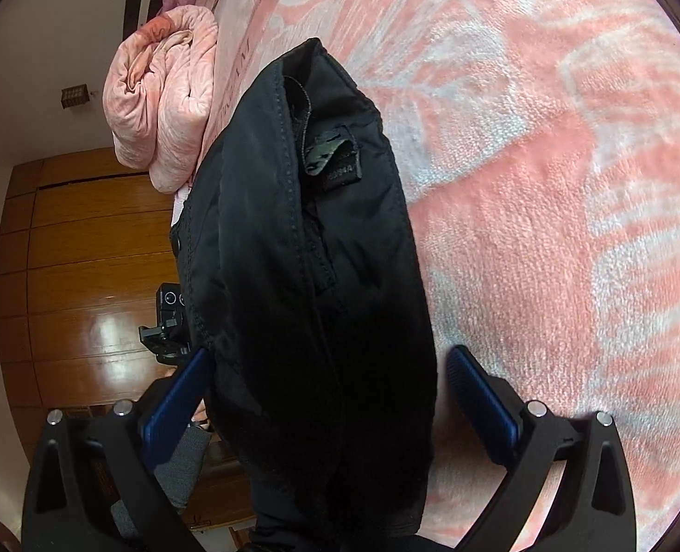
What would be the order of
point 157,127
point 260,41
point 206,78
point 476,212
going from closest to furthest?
point 476,212 → point 260,41 → point 206,78 → point 157,127

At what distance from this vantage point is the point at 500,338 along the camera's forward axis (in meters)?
0.08

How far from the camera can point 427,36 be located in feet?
0.28

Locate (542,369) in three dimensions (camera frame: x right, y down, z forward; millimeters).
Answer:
(64, 29, 69)

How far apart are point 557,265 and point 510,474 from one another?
57 millimetres

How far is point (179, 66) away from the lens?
0.56 m

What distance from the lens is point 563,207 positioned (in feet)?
0.20

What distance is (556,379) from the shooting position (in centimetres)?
6.4

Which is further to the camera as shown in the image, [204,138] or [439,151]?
[204,138]

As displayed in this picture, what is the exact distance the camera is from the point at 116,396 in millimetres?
1506

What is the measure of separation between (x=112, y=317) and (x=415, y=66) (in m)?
2.39

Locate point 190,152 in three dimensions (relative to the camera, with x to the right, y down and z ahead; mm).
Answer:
(-461, -381, 735)

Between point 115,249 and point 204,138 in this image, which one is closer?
point 204,138

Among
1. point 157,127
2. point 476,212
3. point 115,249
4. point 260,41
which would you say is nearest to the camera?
point 476,212

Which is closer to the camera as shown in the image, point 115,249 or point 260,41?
point 260,41

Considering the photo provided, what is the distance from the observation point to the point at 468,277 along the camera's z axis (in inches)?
3.67

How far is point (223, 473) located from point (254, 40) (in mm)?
3437

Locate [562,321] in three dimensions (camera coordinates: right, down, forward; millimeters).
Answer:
(65, 14, 64)

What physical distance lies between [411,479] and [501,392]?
0.06m

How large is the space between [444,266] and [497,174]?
3.9 centimetres

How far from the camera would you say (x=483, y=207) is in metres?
0.09

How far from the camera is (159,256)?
1964 mm

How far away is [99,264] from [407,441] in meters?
2.49
